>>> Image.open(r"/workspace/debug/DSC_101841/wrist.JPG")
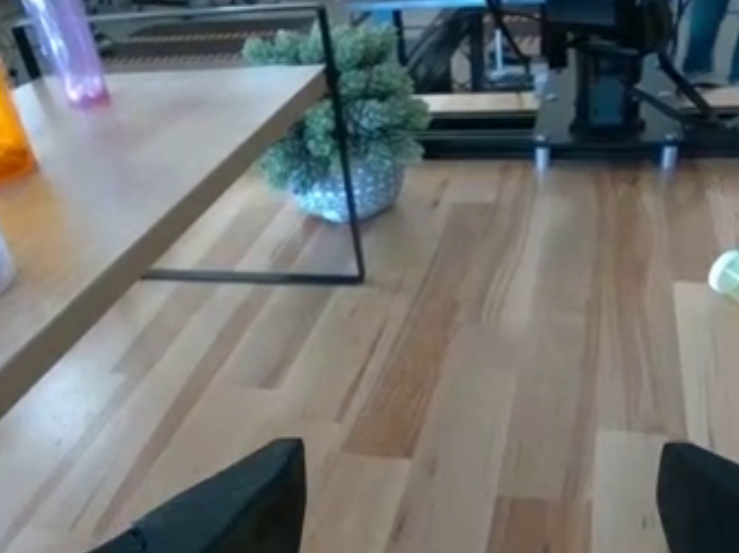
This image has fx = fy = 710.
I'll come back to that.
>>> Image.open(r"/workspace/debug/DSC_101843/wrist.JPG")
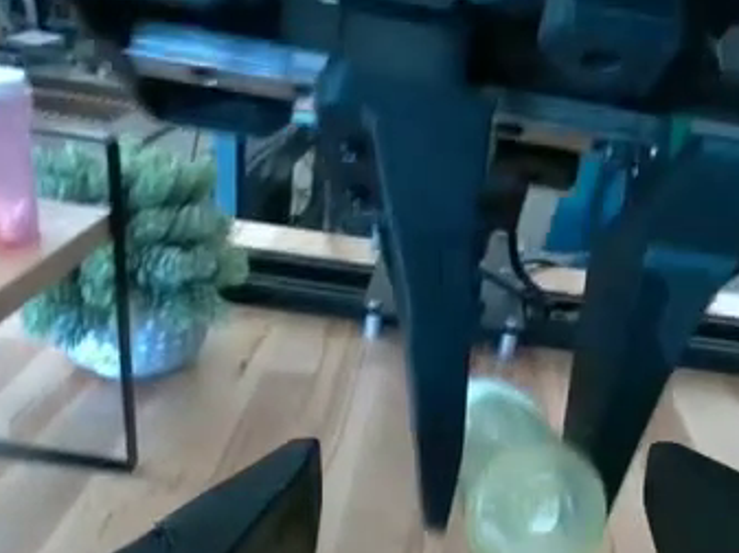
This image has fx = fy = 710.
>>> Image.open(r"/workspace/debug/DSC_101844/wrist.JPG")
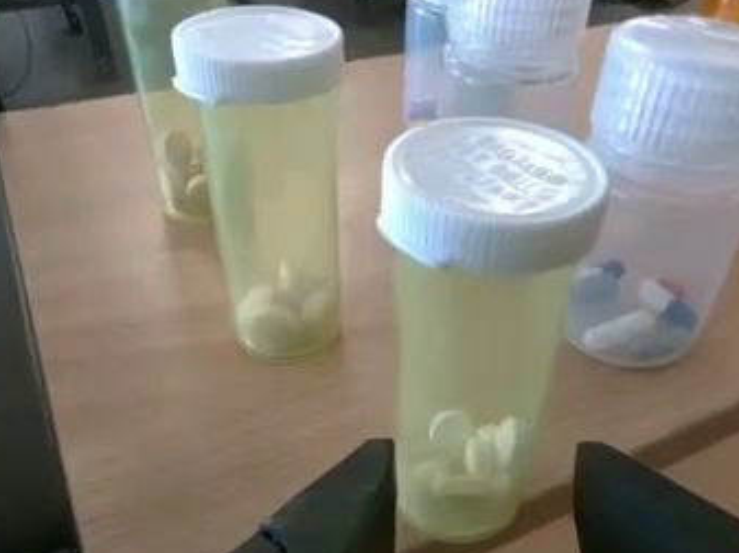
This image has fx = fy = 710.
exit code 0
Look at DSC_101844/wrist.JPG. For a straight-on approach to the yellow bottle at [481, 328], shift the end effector 4 mm left and 26 mm up.
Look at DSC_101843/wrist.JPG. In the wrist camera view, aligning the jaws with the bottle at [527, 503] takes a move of 6 mm right and 12 mm down.
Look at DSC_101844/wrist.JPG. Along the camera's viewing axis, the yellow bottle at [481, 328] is 94 mm out.
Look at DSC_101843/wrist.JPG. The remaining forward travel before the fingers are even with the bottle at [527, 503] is 11 mm.
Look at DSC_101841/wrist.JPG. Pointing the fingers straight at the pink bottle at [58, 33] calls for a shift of 207 mm left and 86 mm up.
